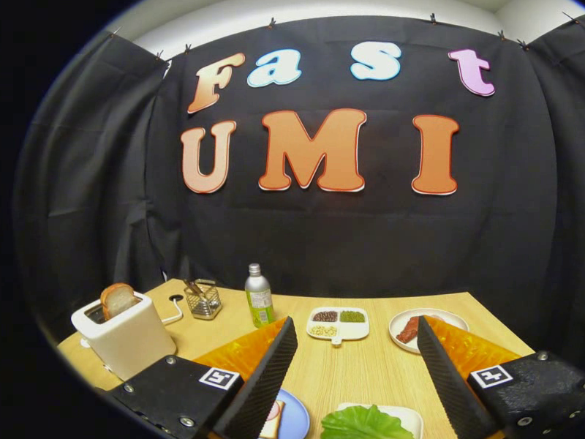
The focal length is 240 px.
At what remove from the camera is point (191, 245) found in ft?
3.521

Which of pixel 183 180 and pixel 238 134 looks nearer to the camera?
pixel 238 134

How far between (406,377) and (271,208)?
71.8 centimetres

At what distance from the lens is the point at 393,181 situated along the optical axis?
70.7cm

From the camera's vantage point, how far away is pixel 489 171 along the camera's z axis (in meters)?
0.589

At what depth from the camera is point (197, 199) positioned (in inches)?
39.24

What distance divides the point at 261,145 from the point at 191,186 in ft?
1.307

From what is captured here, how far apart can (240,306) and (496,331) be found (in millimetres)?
757

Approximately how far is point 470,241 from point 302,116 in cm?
77.0

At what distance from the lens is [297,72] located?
0.757 m

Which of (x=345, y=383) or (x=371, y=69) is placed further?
(x=371, y=69)

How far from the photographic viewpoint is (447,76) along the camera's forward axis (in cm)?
57.7

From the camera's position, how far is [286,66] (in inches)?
30.32

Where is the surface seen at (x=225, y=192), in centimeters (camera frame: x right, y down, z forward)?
(-27.0, -11.8, 92.3)

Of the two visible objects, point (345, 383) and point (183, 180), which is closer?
point (345, 383)

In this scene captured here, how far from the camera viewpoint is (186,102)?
3.175 ft

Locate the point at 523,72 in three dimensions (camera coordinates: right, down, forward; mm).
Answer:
(846, -723, 419)
